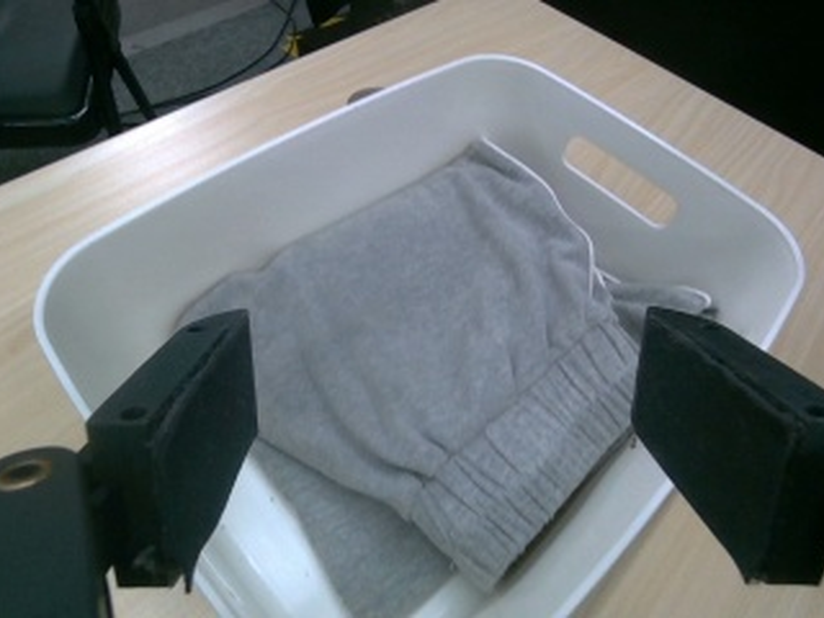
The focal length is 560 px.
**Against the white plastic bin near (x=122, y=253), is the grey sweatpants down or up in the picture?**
down

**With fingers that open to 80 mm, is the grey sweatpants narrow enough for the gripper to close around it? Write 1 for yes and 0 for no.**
0

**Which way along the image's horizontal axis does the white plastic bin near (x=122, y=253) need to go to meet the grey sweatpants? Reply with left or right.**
right

